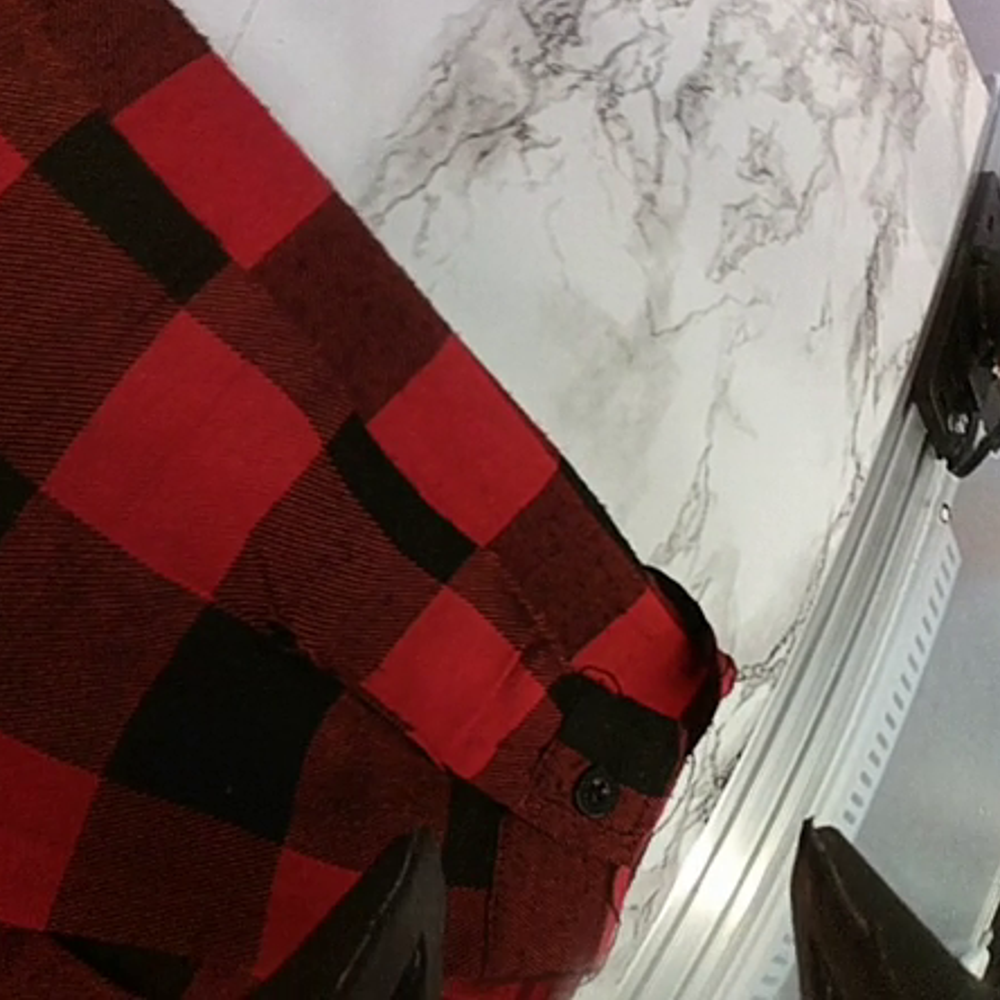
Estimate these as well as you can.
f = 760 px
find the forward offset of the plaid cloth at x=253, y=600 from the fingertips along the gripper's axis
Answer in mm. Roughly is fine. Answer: 44
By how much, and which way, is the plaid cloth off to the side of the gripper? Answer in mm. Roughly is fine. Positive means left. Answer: 67
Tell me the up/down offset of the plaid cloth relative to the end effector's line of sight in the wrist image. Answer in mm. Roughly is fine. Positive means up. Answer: 13
